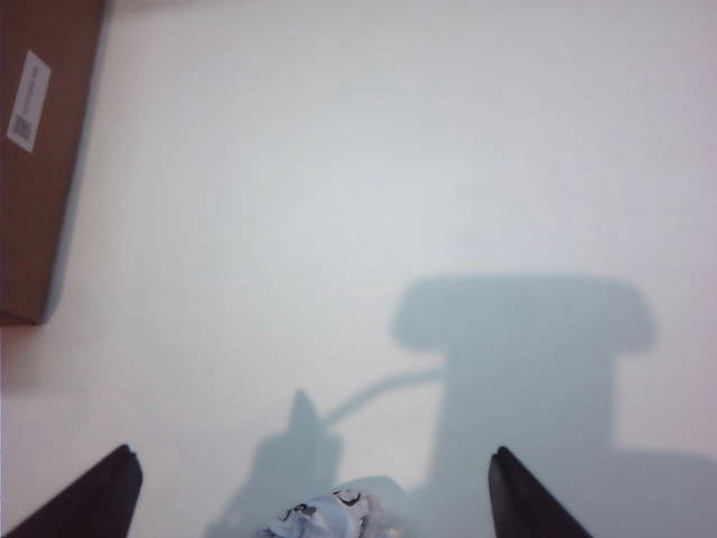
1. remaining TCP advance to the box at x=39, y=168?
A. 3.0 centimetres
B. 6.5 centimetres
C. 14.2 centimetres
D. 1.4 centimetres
C. 14.2 centimetres
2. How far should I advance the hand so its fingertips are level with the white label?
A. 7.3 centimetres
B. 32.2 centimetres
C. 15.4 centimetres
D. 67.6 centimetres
C. 15.4 centimetres
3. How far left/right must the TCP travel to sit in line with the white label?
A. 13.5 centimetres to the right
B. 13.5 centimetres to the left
B. 13.5 centimetres to the left
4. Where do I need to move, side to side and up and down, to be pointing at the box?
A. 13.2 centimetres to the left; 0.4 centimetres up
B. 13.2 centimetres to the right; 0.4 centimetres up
A. 13.2 centimetres to the left; 0.4 centimetres up
